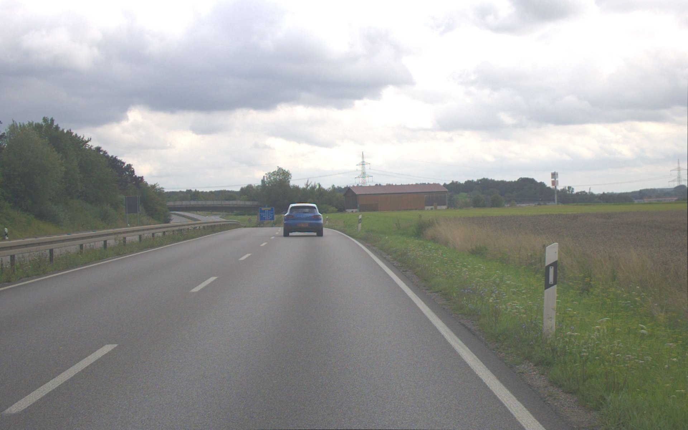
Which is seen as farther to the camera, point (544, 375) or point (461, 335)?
point (461, 335)

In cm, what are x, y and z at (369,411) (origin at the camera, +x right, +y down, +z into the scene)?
(20, 142, 874)

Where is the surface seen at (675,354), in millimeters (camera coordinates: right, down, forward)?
(3234, 1383, 11898)

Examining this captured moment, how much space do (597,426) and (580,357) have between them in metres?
2.41

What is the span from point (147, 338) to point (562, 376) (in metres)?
5.23

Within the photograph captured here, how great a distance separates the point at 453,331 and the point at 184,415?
5898 mm

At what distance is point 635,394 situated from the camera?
349 inches

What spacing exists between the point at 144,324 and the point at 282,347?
2976 millimetres

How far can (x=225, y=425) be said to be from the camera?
27.4ft

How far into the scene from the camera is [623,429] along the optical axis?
8022 millimetres

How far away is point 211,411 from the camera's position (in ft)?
28.7

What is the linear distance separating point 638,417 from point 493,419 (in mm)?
989

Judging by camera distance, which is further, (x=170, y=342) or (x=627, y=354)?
(x=170, y=342)

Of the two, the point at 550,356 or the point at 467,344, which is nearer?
the point at 550,356

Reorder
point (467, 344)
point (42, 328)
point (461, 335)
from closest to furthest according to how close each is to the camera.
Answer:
point (467, 344)
point (461, 335)
point (42, 328)

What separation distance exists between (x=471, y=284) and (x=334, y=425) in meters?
12.3

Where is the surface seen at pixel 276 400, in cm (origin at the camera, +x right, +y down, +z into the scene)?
(-50, 143, 936)

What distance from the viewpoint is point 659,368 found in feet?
33.2

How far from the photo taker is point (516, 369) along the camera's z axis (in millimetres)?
11102

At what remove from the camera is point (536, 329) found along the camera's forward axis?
12.8 metres

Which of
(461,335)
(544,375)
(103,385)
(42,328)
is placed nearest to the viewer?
(103,385)

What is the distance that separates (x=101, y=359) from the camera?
38.6ft

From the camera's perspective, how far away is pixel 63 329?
47.6 feet
